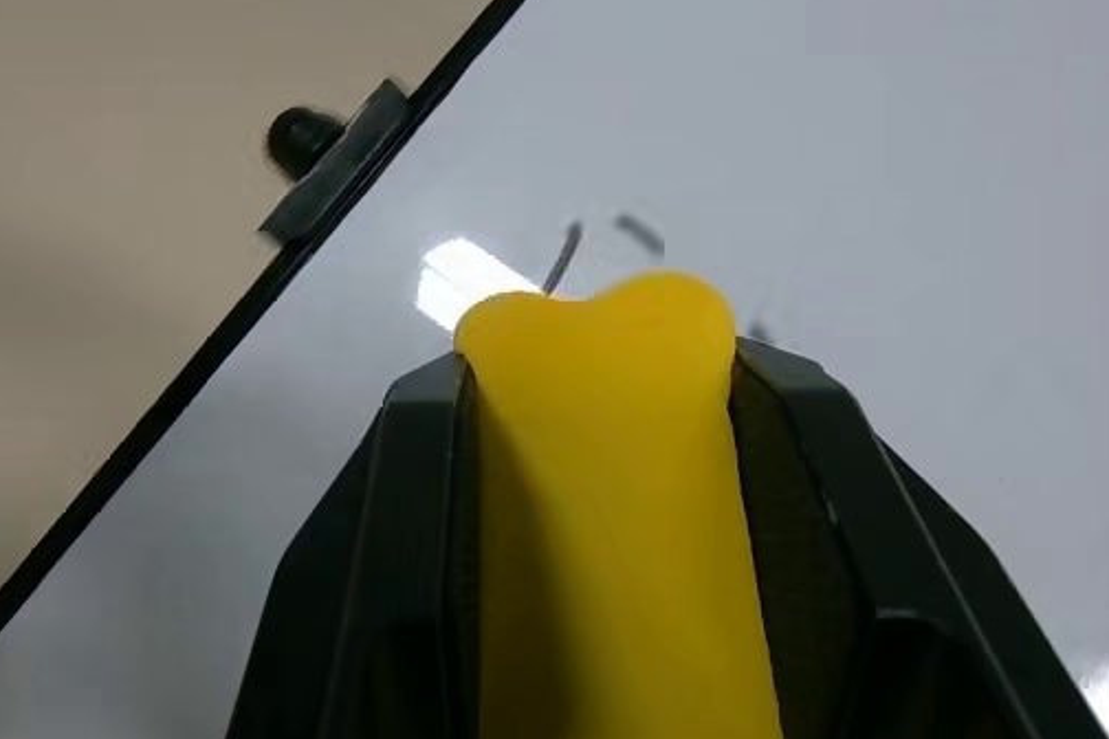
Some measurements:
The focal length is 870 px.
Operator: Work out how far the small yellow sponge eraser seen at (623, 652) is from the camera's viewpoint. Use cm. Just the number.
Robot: 8.5
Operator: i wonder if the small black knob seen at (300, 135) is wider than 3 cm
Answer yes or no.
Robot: no
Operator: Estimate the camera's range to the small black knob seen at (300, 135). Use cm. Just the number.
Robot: 14.4
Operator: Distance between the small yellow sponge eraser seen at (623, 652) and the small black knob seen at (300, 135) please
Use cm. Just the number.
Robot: 9.7
